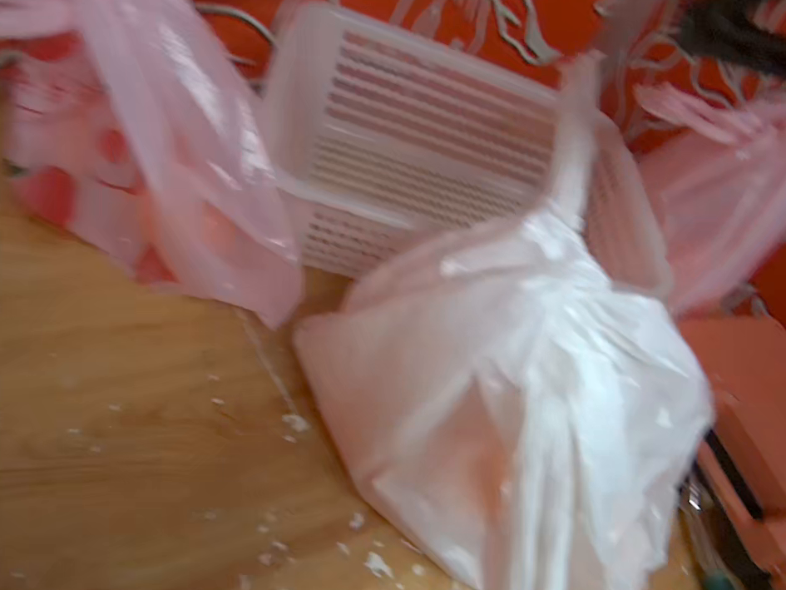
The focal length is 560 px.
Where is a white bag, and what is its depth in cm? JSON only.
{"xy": [511, 387], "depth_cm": 26.3}
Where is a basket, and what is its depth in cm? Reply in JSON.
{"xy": [405, 134], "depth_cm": 58.9}
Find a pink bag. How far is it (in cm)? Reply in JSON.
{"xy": [134, 148], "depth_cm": 31.7}
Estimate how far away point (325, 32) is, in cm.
52.3
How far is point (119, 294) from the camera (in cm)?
40.4
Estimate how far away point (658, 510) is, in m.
0.311
